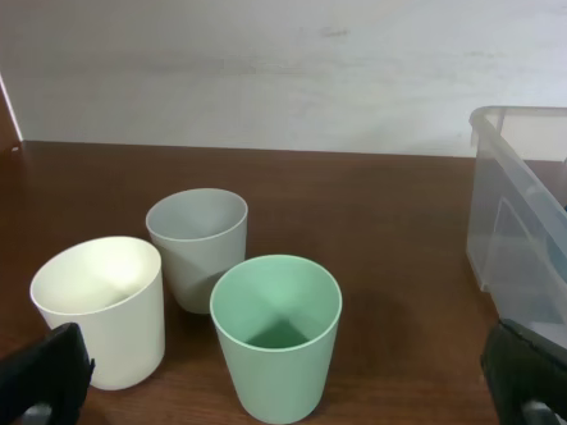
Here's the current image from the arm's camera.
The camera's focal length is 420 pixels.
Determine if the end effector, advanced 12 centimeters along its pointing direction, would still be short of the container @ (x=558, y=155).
yes
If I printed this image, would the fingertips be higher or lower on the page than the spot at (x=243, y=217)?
lower
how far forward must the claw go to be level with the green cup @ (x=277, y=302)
~15.5 centimeters
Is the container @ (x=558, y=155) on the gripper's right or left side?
right
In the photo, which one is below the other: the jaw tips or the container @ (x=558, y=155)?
the jaw tips
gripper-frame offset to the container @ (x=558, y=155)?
right: 23.9 centimeters, down: 5.6 centimeters and forward: 27.6 centimeters
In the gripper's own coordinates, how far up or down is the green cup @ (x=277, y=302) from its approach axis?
down: 12.0 centimeters
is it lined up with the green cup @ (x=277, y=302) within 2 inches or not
no
